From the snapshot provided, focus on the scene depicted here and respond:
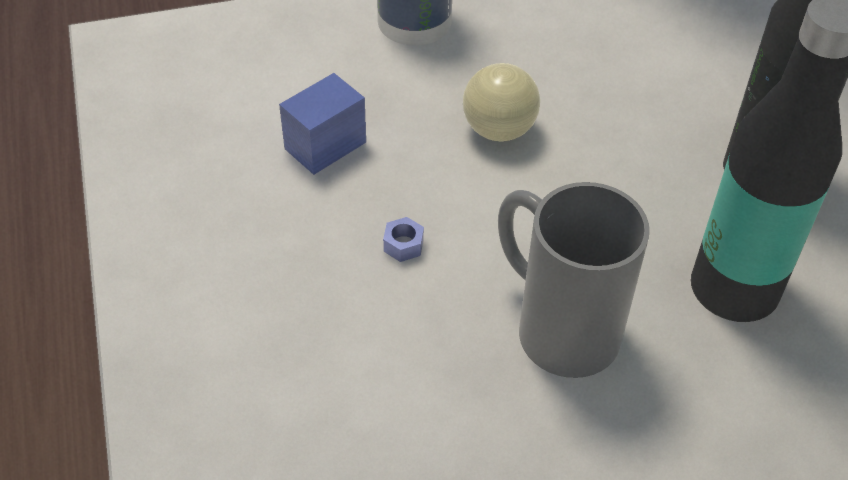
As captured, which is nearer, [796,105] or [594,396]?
[796,105]

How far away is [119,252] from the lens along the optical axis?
0.768m

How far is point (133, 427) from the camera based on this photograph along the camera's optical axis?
2.238ft

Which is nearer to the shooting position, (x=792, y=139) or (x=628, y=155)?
(x=792, y=139)

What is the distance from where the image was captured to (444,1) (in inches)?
34.91

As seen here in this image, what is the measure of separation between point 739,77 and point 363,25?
0.997 ft

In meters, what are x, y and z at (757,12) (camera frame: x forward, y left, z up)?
(0.939, -0.278, 0.190)

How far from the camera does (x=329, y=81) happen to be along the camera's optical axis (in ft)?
2.665

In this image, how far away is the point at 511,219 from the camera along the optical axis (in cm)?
70.9

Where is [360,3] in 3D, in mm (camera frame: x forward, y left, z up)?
(940, 53, 197)

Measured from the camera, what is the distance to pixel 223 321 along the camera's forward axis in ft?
2.404

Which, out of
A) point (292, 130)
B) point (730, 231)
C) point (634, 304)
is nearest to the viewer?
point (730, 231)

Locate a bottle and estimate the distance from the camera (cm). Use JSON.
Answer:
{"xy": [776, 175], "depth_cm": 63.3}

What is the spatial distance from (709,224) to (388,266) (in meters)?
0.213

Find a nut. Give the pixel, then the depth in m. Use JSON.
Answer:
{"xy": [407, 231], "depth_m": 0.775}

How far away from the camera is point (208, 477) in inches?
26.04

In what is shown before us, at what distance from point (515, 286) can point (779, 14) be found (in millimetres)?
242

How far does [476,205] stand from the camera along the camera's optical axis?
2.622 ft

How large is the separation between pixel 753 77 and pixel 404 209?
0.254 m
